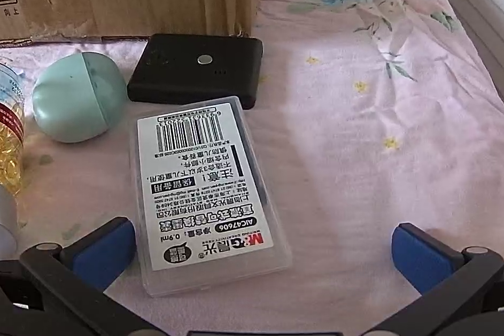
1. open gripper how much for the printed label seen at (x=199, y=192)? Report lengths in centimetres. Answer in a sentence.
The printed label seen at (x=199, y=192) has a width of 4.7 cm.
